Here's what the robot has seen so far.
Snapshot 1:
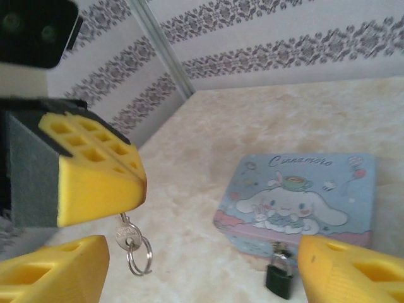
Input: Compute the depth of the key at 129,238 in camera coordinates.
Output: 5.3 in
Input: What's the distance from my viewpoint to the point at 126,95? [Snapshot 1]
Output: 30.5 in
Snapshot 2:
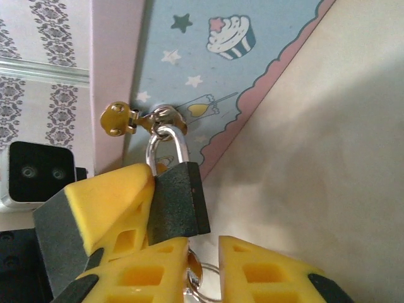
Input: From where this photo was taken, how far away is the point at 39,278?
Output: 4.9 in
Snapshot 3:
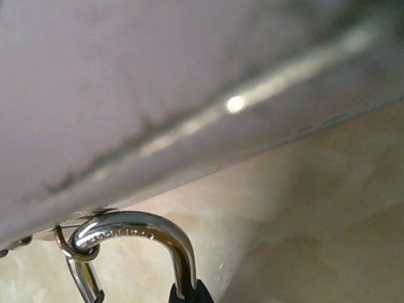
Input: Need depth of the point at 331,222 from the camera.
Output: 3.6 in
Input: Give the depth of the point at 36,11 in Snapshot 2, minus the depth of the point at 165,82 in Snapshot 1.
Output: -13.1 in
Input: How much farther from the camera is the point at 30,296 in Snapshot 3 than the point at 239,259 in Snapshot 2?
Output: 4.7 in
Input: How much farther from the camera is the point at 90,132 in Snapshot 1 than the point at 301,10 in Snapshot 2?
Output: 2.0 in
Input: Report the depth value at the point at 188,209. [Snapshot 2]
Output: 3.7 in
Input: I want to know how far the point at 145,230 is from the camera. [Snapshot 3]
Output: 3.2 in
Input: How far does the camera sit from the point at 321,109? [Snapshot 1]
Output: 19.5 in
